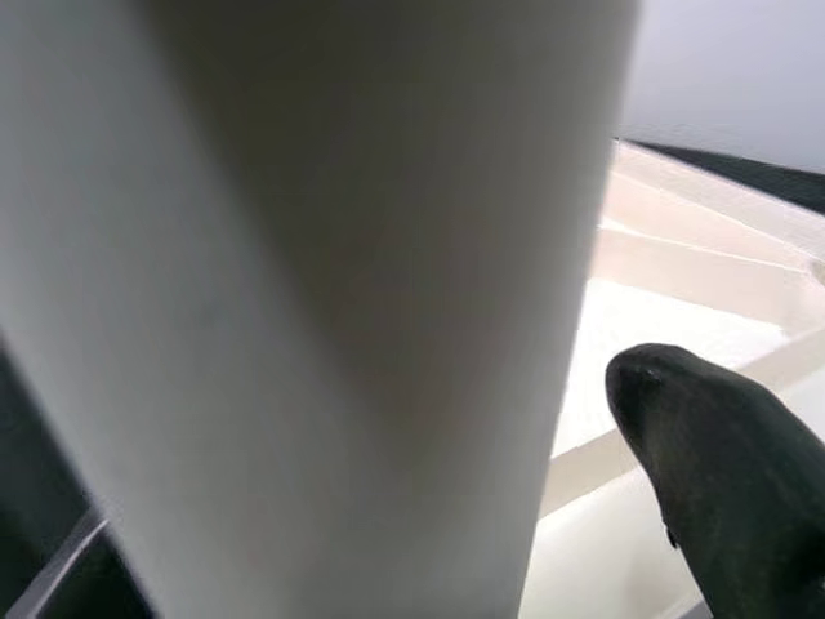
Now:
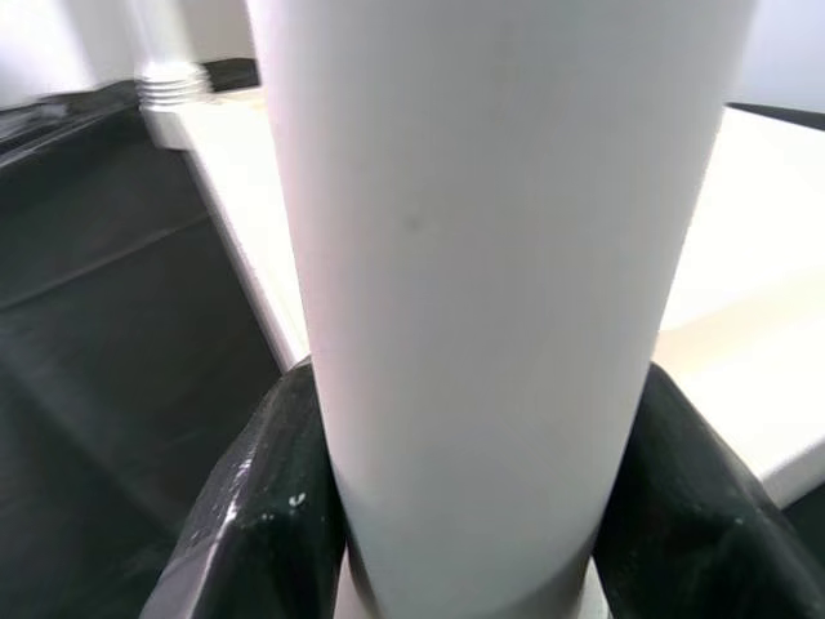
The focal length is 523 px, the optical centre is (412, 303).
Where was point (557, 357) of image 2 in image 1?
out of view
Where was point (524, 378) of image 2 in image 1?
out of view
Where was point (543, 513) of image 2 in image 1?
out of view
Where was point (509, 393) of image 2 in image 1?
out of view
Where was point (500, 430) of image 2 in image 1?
out of view
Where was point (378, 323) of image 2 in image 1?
out of view
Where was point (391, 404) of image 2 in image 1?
out of view
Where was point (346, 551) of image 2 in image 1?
out of view
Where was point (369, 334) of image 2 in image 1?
out of view
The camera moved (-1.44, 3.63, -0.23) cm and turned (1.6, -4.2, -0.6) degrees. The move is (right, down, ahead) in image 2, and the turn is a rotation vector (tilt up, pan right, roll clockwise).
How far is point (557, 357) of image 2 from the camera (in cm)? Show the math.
In image 1: out of view, so can't triangulate
Depth ≈ 5.2 cm
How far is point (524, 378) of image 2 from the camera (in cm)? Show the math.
In image 1: out of view, so can't triangulate
Depth ≈ 5.2 cm
